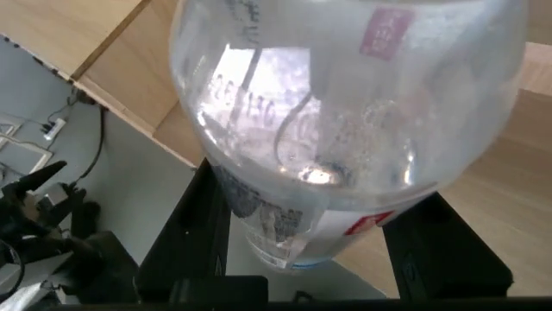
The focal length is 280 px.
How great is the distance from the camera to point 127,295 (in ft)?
1.921

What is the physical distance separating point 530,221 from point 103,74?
90.7cm

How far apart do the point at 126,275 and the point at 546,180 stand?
0.843m

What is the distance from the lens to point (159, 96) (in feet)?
2.592

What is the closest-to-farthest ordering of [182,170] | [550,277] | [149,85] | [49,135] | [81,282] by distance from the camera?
1. [550,277]
2. [81,282]
3. [149,85]
4. [182,170]
5. [49,135]

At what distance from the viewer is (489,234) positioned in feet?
1.564

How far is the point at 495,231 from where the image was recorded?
476 millimetres

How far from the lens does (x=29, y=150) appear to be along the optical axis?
2.342 m

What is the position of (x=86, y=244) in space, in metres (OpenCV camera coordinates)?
(-0.410, 0.198, 0.605)

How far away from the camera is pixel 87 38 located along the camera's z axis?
2.307ft

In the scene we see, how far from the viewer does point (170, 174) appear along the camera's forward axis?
1796 mm

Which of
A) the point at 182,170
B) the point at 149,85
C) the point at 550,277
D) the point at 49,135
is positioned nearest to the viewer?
the point at 550,277

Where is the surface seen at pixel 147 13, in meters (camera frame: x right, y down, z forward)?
(-0.306, -0.337, 0.671)

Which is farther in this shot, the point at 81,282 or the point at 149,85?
the point at 149,85

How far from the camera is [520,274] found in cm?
44.0

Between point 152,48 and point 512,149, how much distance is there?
2.718 ft

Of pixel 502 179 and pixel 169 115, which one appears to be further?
pixel 169 115

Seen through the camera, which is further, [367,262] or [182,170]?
[182,170]

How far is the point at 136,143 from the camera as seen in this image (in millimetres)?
2046

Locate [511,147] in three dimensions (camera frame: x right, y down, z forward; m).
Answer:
(0.448, -0.012, 0.527)

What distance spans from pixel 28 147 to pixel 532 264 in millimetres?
3153

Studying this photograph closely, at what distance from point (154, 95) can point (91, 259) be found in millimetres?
435

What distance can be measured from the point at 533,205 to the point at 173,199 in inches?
63.18
